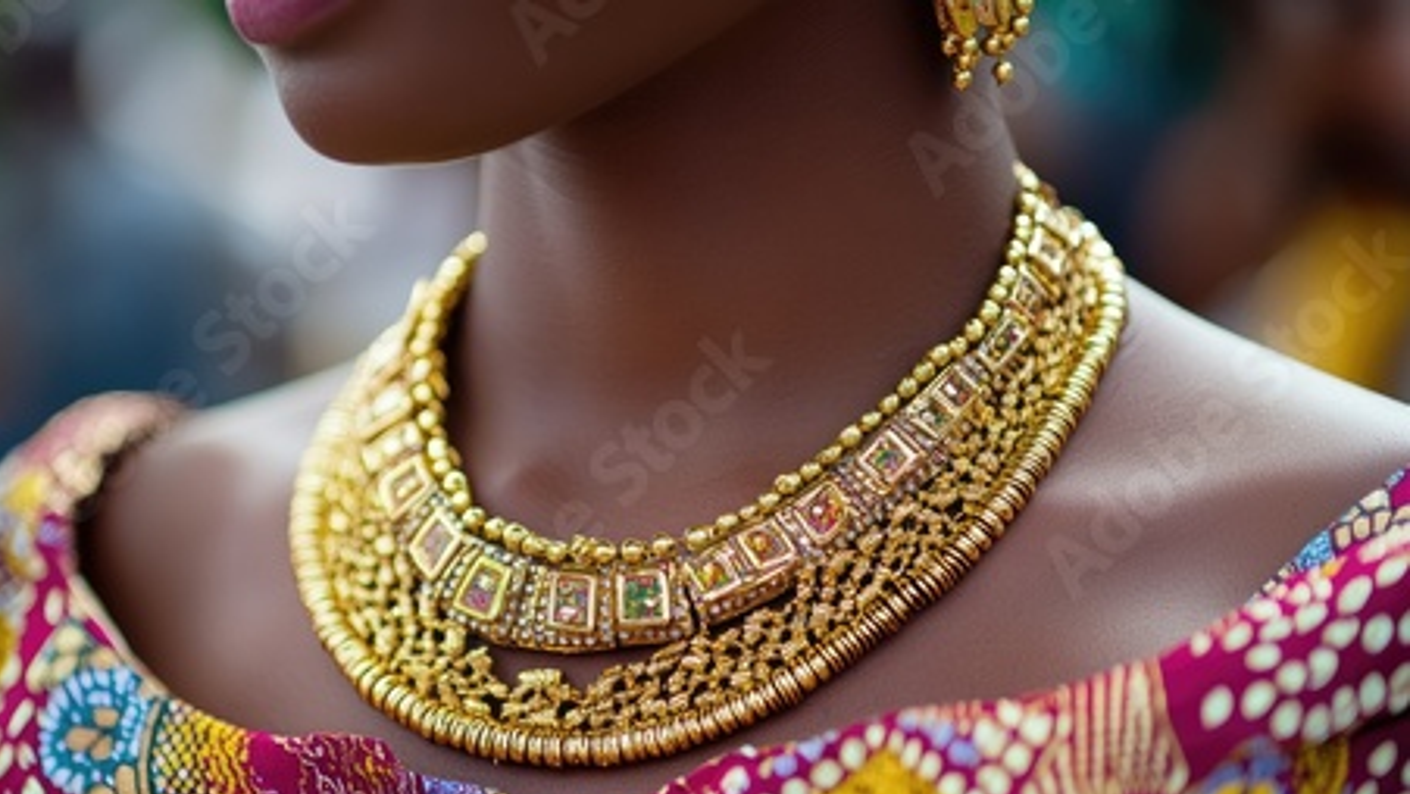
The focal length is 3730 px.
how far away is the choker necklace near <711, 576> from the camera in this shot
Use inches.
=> 31.9
